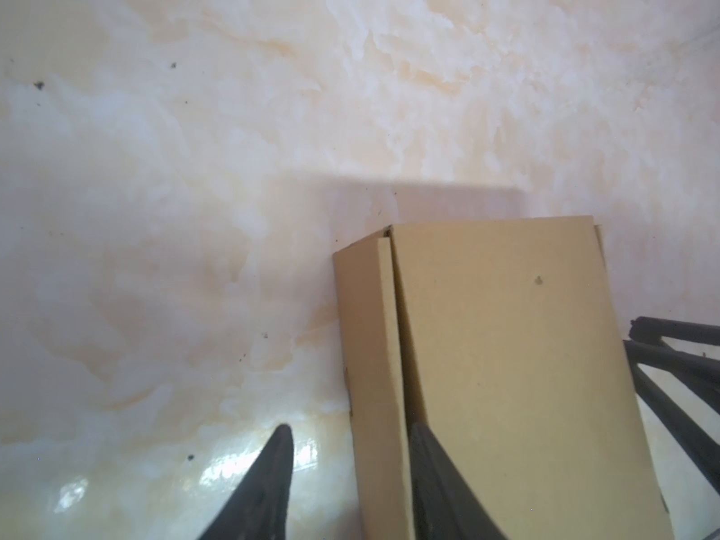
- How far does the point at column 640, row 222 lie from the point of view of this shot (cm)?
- About 31.8 cm.
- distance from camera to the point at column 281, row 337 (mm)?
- About 144 mm.
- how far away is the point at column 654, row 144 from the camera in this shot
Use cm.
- About 34.4 cm.
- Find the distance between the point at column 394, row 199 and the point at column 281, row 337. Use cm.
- About 9.7 cm.
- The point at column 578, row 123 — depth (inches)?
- About 10.9 in.
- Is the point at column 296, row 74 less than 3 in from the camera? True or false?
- False.
